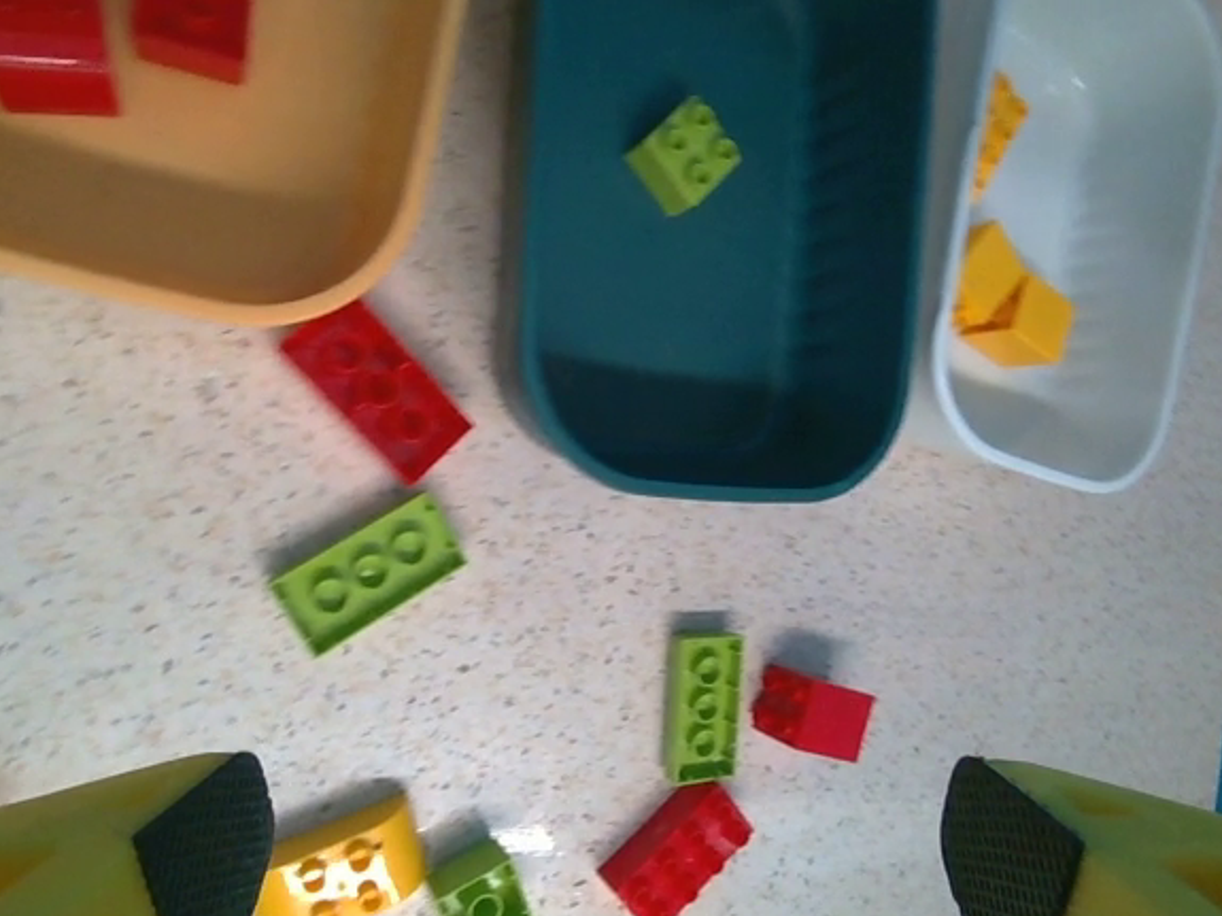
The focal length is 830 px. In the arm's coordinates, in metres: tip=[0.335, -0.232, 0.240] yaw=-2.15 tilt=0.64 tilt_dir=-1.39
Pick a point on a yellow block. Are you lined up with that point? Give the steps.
Yellow block: pixel (332, 878)
Going straight down, the gripper lands at: (313, 566)
Error right in the picture ≈ 0.003 m
Error up in the picture ≈ -0.108 m
Picture right, in the arm's axes = (cos(yaw), sin(yaw)) = (cos(-2.15), sin(-2.15)) = (-0.547, -0.837)
Picture up, in the arm's axes = (-sin(yaw), cos(yaw)) = (0.837, -0.547)
Move = error right · picture right + error up · picture up = 0.003 · (-0.547, -0.837) + (-0.108) · (0.837, -0.547) = (-0.092, 0.057) m
Target = tip + move = (0.335, -0.232) + (-0.092, 0.057) = (0.243, -0.175) m
Length of the move = √((-0.092)² + 0.057²) = 0.108 m
Lined up (within 0.02 m)? 0.108 ≥ 0.02, so no
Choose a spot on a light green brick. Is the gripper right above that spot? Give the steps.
Light green brick: pixel (683, 162)
Going straight down, the gripper lands at: (313, 566)
Error right in the picture ≈ 0.139 m
Error up in the picture ≈ 0.154 m
Picture right, in the arm's axes = (cos(yaw), sin(yaw)) = (cos(-2.15), sin(-2.15)) = (-0.547, -0.837)
Picture up, in the arm's axes = (-sin(yaw), cos(yaw)) = (0.837, -0.547)
Move = error right · picture right + error up · picture up = 0.139 · (-0.547, -0.837) + 0.154 · (0.837, -0.547) = (0.053, -0.201) m
Target = tip + move = (0.335, -0.232) + (0.053, -0.201) = (0.388, -0.433) m
Length of the move = √(0.053² + (-0.201)²) = 0.208 m
Lined up (within 0.02 m)? 0.208 ≥ 0.02, so no
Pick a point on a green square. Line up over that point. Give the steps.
Green square: pixel (479, 895)
Going straight down, the gripper lands at: (313, 566)
Error right in the picture ≈ 0.055 m
Error up in the picture ≈ -0.126 m
Picture right, in the arm's axes = (cos(yaw), sin(yaw)) = (cos(-2.15), sin(-2.15)) = (-0.547, -0.837)
Picture up, in the arm's axes = (-sin(yaw), cos(yaw)) = (0.837, -0.547)
Move = error right · picture right + error up · picture up = 0.055 · (-0.547, -0.837) + (-0.126) · (0.837, -0.547) = (-0.136, 0.023) m
Target = tip + move = (0.335, -0.232) + (-0.136, 0.023) = (0.199, -0.209) m
Length of the move = √((-0.136)² + 0.023²) = 0.138 m
Lined up before moving (within 0.02 m)? 0.138 ≥ 0.02, so no
